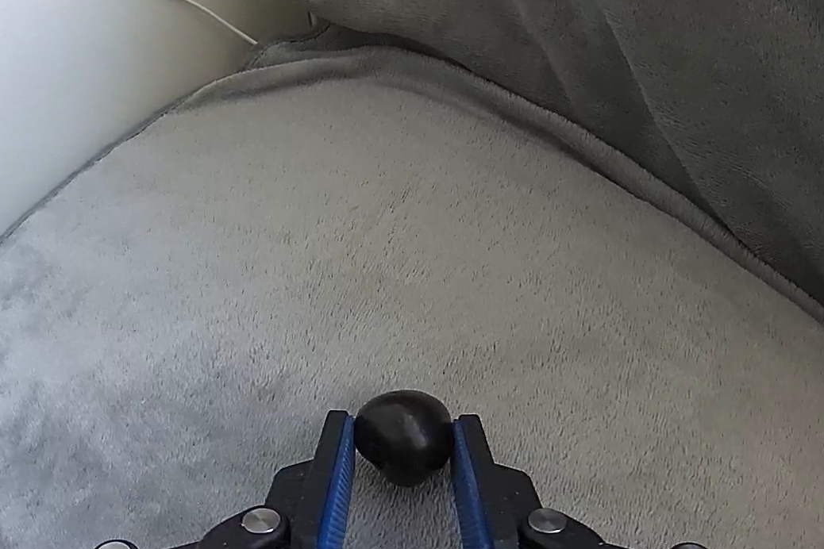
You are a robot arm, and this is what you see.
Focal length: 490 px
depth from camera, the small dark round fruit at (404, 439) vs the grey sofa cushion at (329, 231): closer
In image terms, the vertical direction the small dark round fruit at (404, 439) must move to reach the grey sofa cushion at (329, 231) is up.
